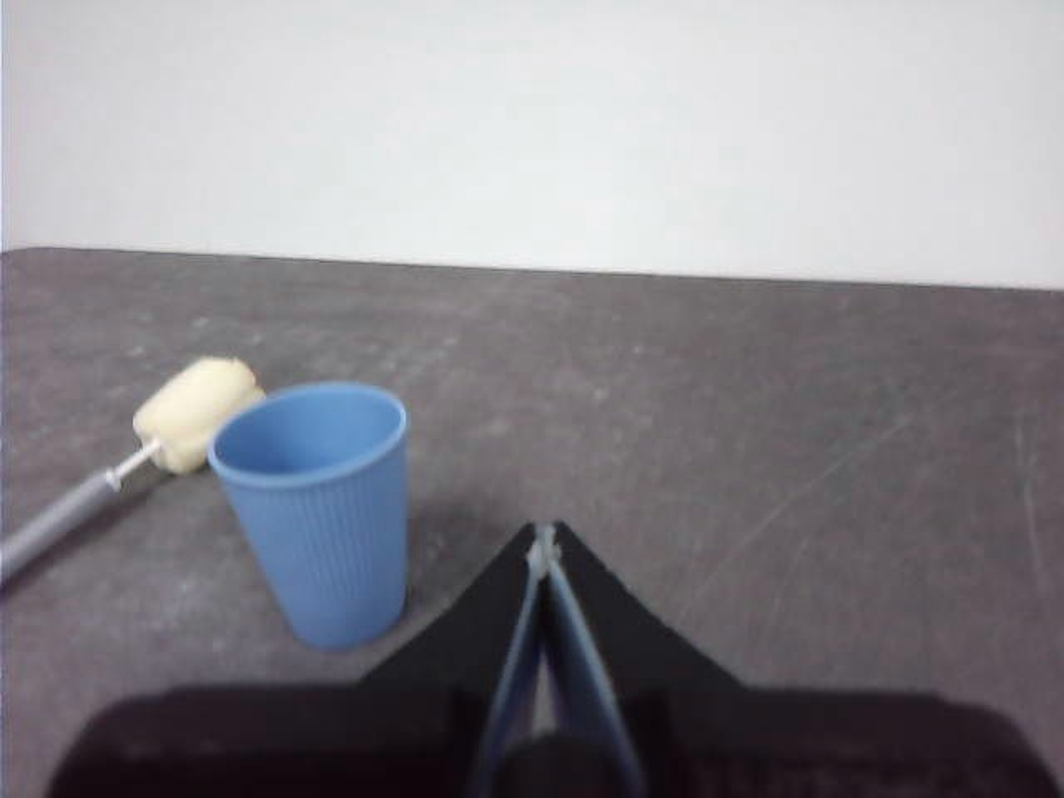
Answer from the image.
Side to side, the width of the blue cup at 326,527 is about 6.8 centimeters.
